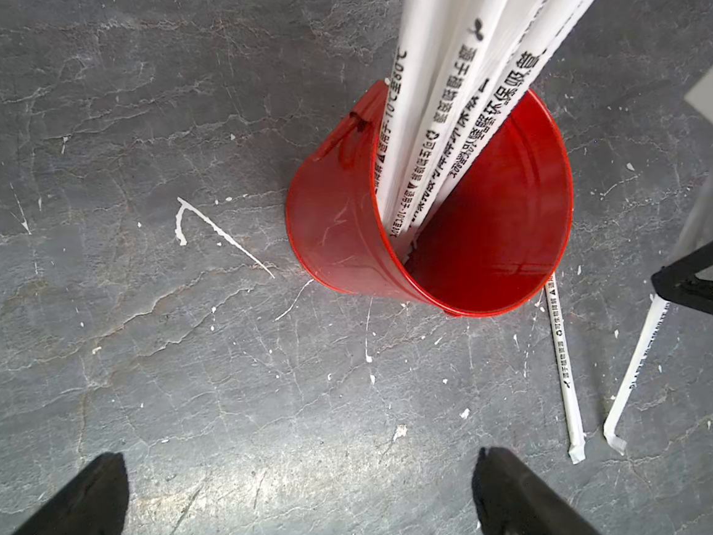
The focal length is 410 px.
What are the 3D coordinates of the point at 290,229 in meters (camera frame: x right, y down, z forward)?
(-0.041, -0.022, 0.244)

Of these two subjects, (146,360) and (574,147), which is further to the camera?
(574,147)

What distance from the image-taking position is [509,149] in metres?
0.201

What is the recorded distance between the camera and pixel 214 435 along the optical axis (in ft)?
0.756

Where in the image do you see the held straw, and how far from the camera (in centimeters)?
(636,368), 37.5 centimeters

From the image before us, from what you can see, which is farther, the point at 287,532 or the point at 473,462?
the point at 473,462

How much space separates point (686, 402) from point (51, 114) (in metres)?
0.522

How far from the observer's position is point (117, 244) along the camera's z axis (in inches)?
8.17

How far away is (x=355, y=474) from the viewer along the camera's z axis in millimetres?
269

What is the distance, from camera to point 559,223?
18.5 centimetres

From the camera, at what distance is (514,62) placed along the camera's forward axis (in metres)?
0.114

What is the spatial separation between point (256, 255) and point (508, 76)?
164mm

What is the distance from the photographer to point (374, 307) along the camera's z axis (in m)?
0.275

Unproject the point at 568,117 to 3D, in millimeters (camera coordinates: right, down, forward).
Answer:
(165, -113, 351)

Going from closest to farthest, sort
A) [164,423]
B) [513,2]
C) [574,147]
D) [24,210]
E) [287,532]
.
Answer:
[513,2], [24,210], [164,423], [287,532], [574,147]

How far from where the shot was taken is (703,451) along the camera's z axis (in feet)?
1.365

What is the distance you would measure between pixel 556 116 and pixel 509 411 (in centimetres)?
21.5
